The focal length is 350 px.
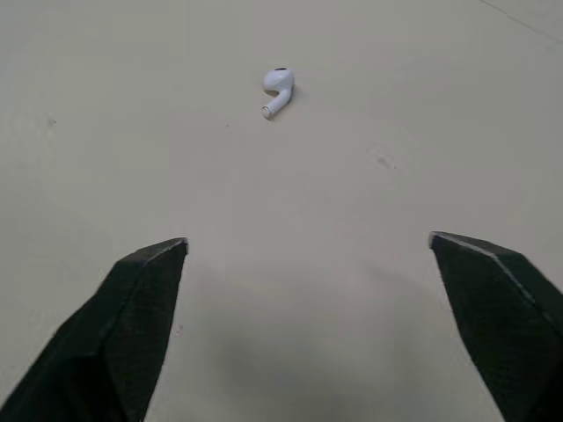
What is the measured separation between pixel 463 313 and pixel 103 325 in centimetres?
8.0

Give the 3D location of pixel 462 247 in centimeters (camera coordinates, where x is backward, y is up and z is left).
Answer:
(-8.5, -0.8, -4.4)

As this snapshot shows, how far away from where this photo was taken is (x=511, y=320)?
67 millimetres

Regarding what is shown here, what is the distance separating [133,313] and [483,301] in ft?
0.243

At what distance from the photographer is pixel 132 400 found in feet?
0.212

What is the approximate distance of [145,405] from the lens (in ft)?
0.231

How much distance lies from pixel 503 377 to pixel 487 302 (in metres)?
0.015

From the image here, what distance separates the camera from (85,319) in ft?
0.196

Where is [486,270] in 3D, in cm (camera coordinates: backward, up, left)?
(-7.5, -1.3, -4.4)

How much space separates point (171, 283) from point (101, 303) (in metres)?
0.026

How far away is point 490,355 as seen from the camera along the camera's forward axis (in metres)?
0.074

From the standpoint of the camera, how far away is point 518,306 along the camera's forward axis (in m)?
0.065

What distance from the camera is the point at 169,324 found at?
85 mm

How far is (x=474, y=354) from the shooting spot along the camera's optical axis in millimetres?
80

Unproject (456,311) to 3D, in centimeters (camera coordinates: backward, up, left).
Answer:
(-8.8, -2.5, -4.5)

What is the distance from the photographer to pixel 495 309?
71 millimetres

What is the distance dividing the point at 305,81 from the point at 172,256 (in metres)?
0.144

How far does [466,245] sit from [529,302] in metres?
0.023
